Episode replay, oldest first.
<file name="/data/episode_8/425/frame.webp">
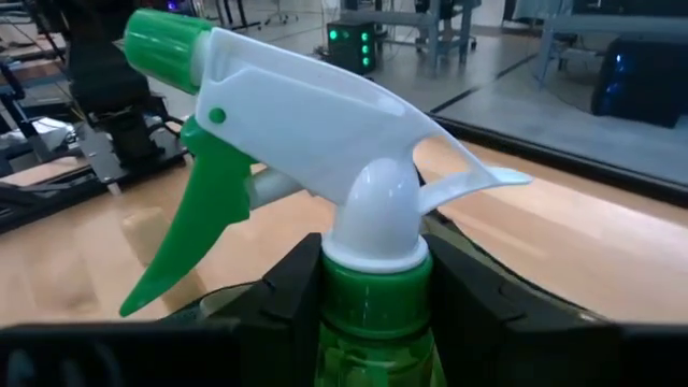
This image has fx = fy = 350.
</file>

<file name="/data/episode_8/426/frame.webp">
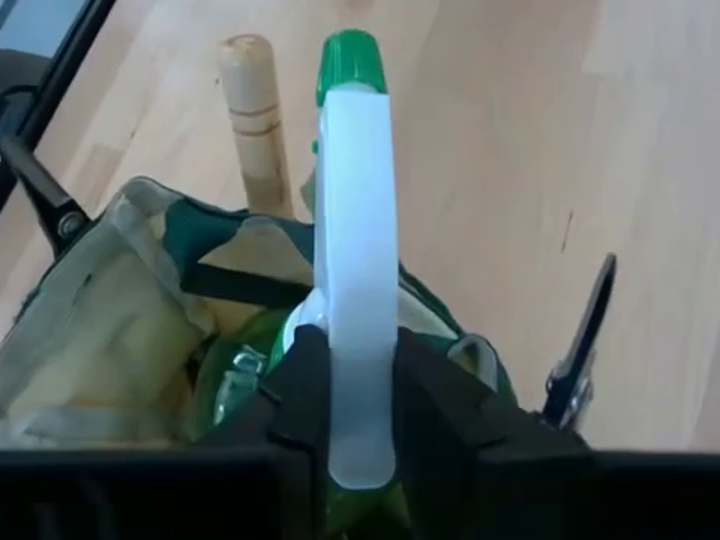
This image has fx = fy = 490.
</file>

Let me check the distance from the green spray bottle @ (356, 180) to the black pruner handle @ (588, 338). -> Approximately 19 centimeters.
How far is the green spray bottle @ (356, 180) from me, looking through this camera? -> Somewhere near 10 centimeters.
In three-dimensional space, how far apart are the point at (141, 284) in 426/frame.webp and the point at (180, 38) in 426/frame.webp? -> About 27 centimeters.
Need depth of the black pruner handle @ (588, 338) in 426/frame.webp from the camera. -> Maybe 24 centimeters.
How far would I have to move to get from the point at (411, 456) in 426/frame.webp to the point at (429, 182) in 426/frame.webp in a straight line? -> Just about 22 centimeters.
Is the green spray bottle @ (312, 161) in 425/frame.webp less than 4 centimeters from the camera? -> Nope.
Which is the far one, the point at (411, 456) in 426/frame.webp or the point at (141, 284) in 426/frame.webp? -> The point at (141, 284) in 426/frame.webp is deeper.
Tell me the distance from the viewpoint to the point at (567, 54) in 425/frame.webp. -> Roughly 284 centimeters.
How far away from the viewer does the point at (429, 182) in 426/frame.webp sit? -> Its depth is about 28 centimeters.
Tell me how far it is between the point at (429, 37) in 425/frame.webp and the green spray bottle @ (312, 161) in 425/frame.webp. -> It's about 352 centimeters.
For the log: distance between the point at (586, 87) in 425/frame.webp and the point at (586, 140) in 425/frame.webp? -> I get 94 centimeters.
